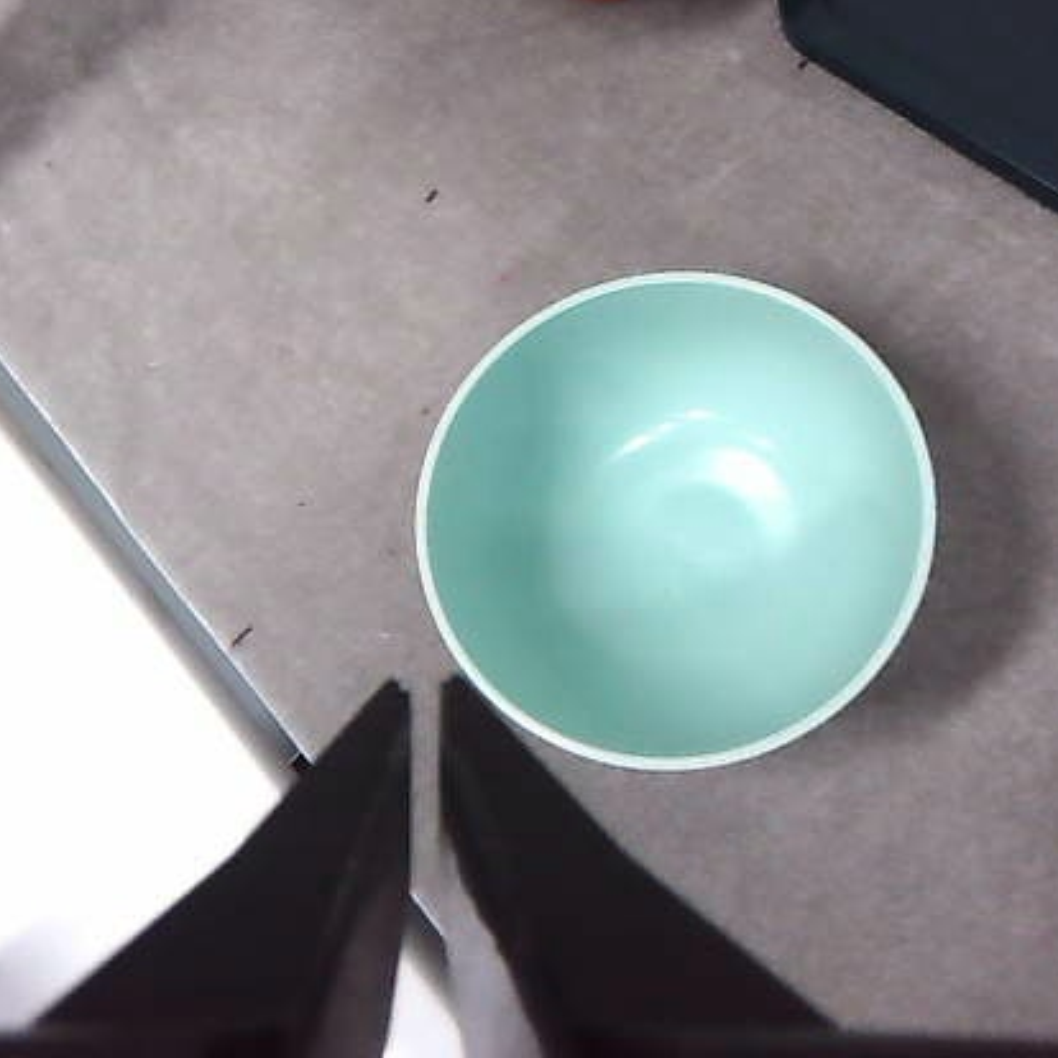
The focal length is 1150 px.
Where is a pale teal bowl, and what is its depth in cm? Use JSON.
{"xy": [681, 509], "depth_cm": 32.2}
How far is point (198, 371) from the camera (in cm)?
39.9
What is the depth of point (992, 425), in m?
0.30
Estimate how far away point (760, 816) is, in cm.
29.2
